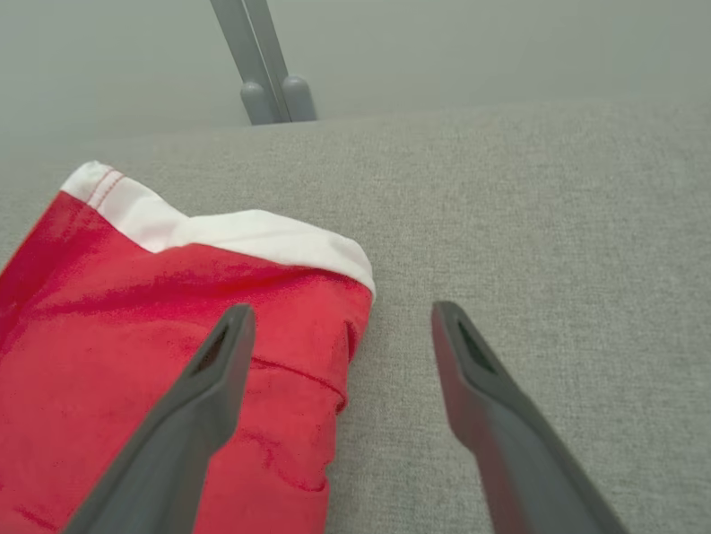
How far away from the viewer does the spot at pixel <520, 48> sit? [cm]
Its depth is about 59.8 cm.

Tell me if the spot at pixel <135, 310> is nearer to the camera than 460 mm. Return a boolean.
true

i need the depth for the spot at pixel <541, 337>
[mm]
207 mm.

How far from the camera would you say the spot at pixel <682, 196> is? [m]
Roughly 0.249 m from the viewpoint.

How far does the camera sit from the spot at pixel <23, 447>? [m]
Depth: 0.155 m.

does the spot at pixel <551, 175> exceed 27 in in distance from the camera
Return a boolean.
false

